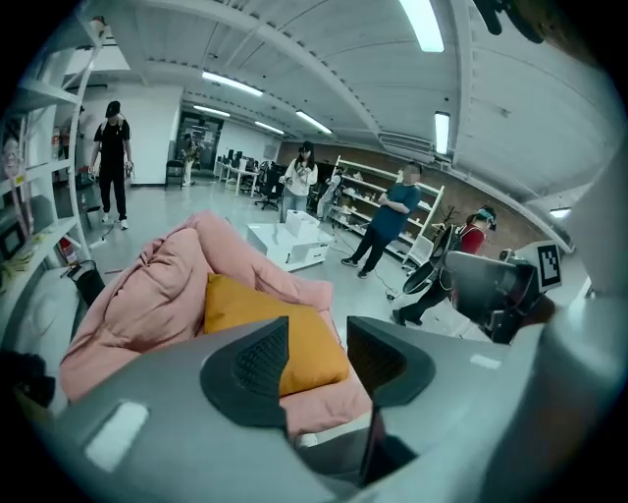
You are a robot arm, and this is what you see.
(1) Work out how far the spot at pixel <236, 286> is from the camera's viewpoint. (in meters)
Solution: about 0.431 meters
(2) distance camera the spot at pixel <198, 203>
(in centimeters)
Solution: about 259.8 centimeters
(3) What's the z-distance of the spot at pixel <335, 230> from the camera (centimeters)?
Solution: about 380.4 centimeters
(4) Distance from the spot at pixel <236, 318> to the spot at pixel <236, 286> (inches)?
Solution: about 5.5 inches
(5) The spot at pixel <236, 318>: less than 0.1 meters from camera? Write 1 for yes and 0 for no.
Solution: 0
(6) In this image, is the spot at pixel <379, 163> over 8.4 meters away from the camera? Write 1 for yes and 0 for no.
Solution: 0
